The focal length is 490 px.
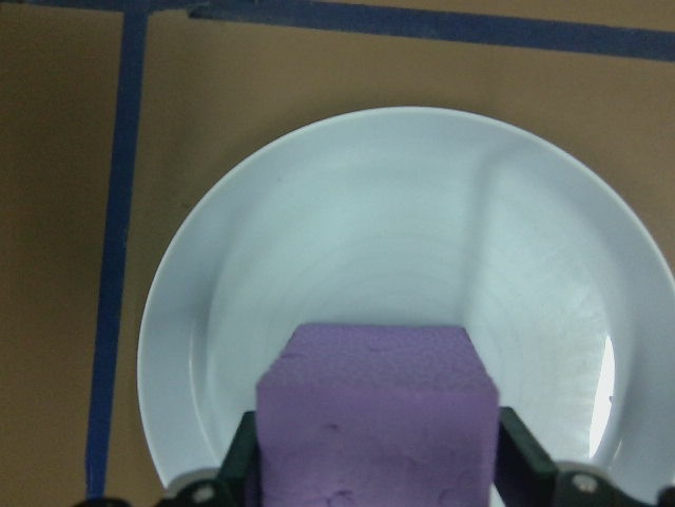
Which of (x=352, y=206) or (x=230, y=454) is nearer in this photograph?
(x=230, y=454)

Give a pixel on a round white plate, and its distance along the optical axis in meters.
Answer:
[401,212], 0.180 meters

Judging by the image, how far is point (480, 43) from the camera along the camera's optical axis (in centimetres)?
17.7

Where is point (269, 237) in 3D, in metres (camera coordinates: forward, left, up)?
(0.186, 0.028, 0.006)

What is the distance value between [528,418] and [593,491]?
0.080m

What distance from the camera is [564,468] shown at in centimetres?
11.6

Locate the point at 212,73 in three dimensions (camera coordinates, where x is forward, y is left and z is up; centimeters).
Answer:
(19.0, 5.0, 7.0)

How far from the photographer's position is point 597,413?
0.178 m

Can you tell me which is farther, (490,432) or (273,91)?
(273,91)

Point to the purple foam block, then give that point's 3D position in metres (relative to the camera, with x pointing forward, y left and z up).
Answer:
(373, 412), at (0.127, -0.008, -0.041)

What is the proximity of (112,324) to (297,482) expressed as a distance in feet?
0.373

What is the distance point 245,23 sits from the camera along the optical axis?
186mm

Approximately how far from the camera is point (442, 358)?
0.150 metres

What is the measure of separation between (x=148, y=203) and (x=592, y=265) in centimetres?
17.0

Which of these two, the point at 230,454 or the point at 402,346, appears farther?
the point at 402,346

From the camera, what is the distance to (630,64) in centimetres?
17.1

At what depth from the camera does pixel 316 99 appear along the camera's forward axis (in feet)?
0.608

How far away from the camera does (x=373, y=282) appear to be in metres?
0.184

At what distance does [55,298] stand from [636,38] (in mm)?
245
